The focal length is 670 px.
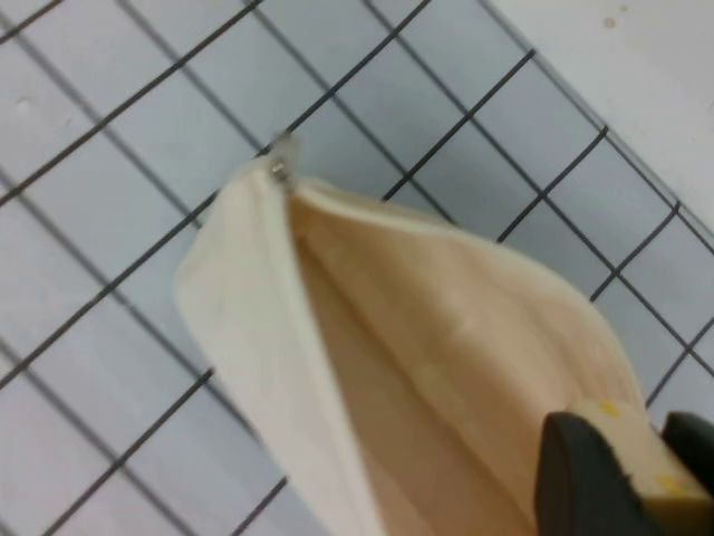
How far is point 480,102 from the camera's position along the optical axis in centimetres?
32.6

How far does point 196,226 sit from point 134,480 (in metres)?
0.11

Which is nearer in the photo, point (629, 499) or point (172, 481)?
point (629, 499)

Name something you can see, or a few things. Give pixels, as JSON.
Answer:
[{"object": "eraser", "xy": [636, 457]}]

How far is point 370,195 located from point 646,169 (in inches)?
5.37

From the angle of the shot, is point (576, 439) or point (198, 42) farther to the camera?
point (198, 42)

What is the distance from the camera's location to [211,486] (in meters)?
0.27

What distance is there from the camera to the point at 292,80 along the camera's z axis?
31.2cm

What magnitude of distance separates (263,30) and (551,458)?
262 mm

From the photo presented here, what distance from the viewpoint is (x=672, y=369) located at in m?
0.33

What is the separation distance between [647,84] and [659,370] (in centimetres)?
13.5

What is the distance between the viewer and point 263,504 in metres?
0.27

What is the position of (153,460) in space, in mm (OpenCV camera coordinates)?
(-77, 73, 268)

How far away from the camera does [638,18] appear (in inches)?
10.61

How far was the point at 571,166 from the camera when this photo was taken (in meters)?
0.33

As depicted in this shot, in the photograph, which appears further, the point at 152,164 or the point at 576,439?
the point at 152,164

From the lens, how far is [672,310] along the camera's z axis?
33.4cm

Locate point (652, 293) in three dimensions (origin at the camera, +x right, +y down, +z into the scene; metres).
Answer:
(0.150, 0.009, 0.334)
